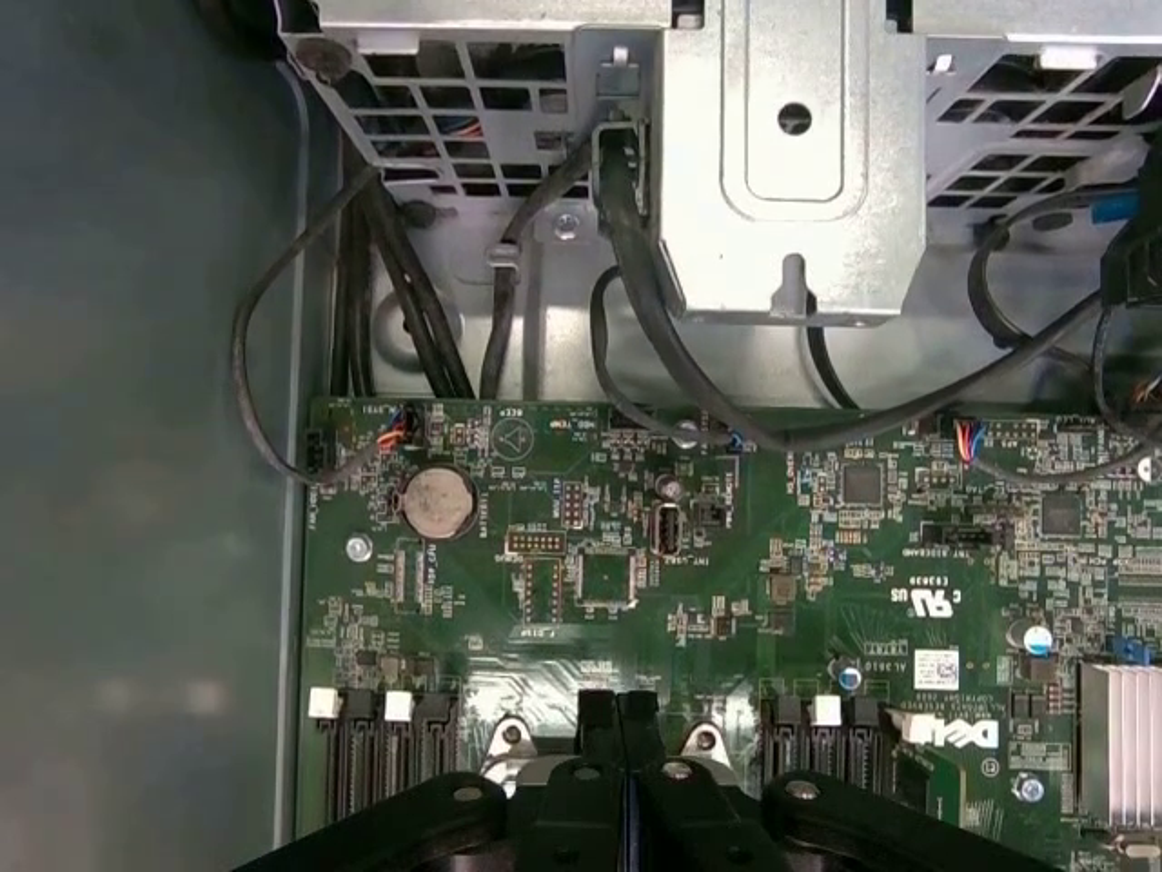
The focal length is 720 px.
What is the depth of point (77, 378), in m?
0.114
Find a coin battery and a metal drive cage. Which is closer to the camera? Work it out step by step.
Coin battery: pixel (438, 500), depth ≈ 20.4 cm
Metal drive cage: pixel (790, 164), depth ≈ 13.0 cm
Depths: 13.0 < 20.4
Closer to the camera: metal drive cage
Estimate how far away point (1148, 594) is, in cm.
20.6
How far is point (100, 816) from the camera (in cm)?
12.7
